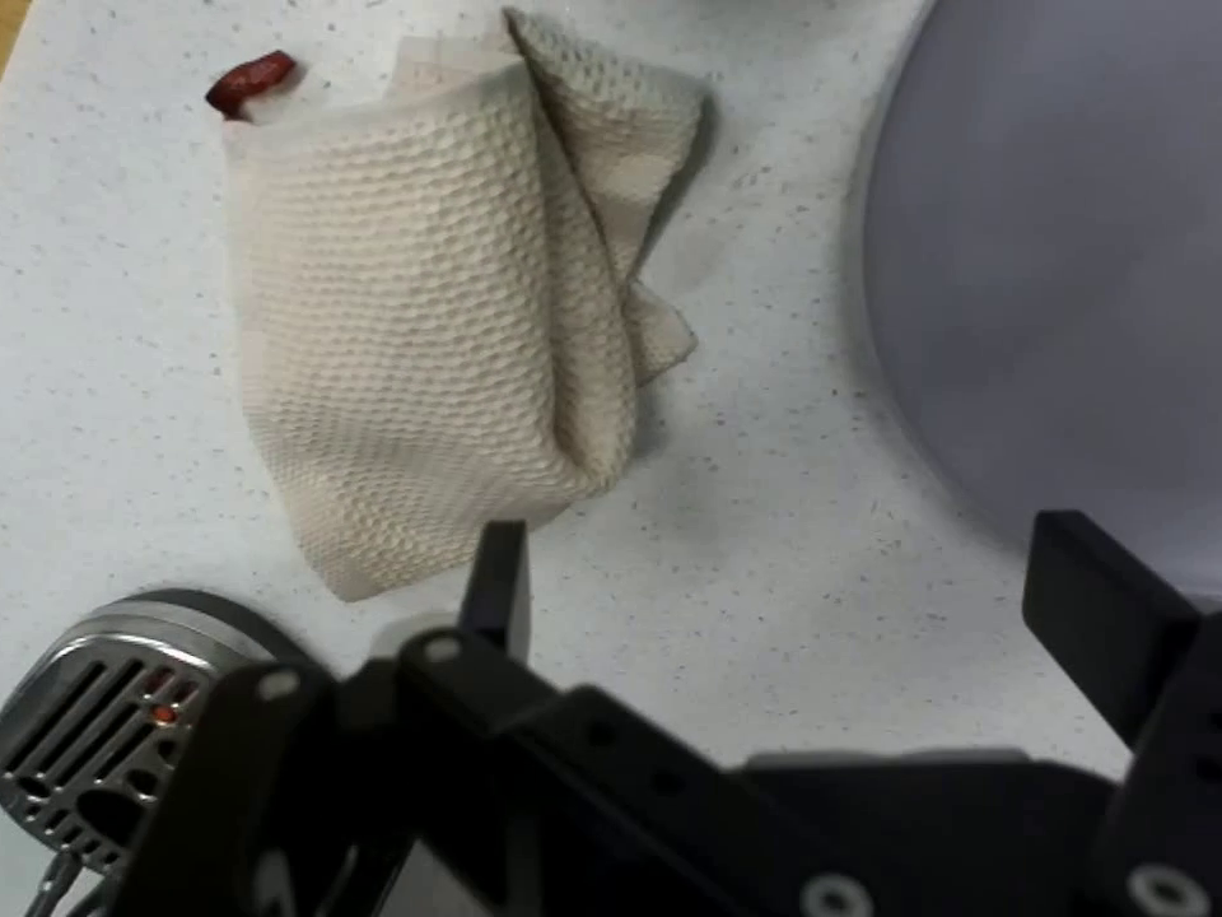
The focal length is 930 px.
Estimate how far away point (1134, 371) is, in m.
0.299
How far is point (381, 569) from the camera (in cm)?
36.5
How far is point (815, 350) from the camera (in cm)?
31.8
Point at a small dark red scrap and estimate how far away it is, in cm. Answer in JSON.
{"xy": [250, 83], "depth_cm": 29.1}
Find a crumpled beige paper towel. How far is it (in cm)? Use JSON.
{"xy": [430, 305], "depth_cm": 25.6}
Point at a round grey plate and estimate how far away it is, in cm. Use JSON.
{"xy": [1129, 294], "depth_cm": 28.7}
